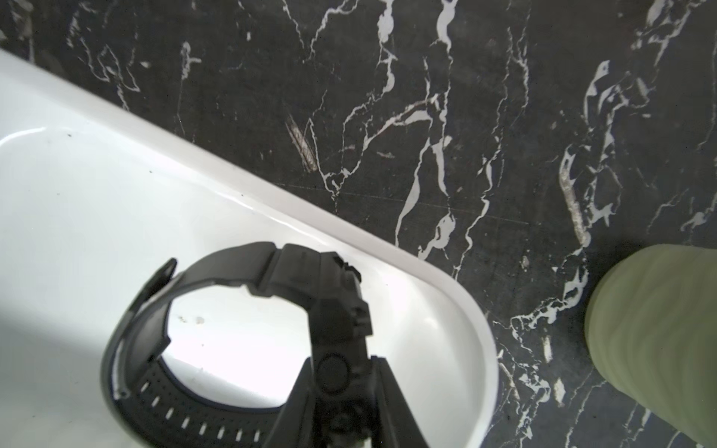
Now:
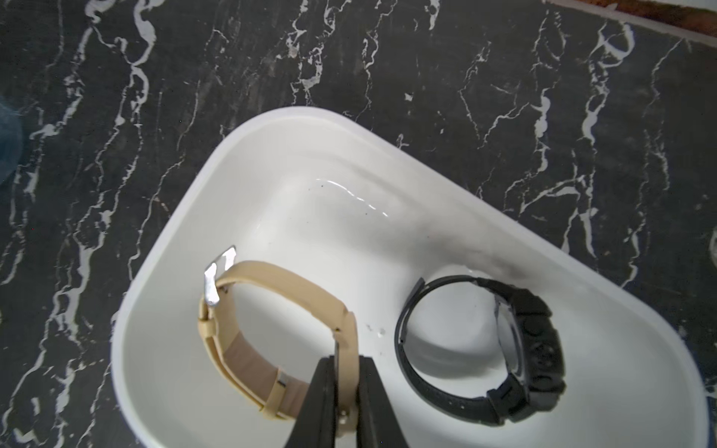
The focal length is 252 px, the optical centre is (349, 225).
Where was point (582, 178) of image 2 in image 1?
[435, 98]
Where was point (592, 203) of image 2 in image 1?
[446, 130]
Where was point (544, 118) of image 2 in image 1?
[389, 13]
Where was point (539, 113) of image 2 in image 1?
[383, 5]
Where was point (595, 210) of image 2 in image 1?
[449, 138]
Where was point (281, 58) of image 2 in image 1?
out of view
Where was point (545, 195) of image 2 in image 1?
[392, 124]
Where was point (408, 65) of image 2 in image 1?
out of view
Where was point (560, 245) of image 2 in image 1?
[409, 188]
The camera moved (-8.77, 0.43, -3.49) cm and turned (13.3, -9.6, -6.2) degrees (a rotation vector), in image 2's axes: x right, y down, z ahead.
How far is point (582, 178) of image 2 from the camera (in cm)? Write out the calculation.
Match in image 1: (435, 98)
Lens distortion: small, but non-square pixels can throw off triangulation
Depth ~ 18.0 cm
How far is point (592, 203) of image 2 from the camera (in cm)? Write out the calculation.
Match in image 1: (446, 130)
Lens distortion: small
With the camera's turn undone = (446, 130) rotated by (-13.3, 9.6, 6.2) degrees = (498, 201)
Disparity in x = 498 - 592 = -94 px
Pixels from centre = 498 - 349 = 149 px
Depth = (focal length * move right - pixels from centre * move ahead) / disparity = (252 * (-8.77) - 149 * (-3.49)) / (-94) = (-2210.04 - (-520.01)) / (-94) = -1690.03 / (-94) = 18.0 cm
